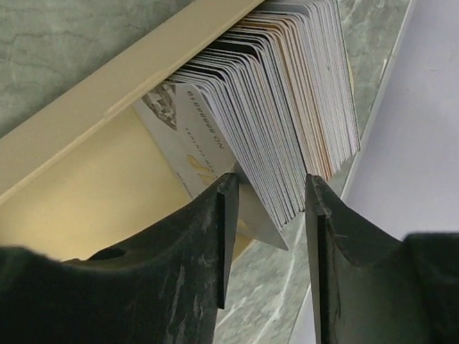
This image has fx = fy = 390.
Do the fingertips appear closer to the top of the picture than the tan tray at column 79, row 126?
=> No.
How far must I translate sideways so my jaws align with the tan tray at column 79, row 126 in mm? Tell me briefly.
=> Maybe 58 millimetres left.
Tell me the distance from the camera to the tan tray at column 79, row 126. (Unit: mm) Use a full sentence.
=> The tan tray at column 79, row 126 sits about 119 millimetres away.
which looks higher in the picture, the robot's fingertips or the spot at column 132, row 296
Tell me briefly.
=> In the picture, the robot's fingertips appear higher than the spot at column 132, row 296.
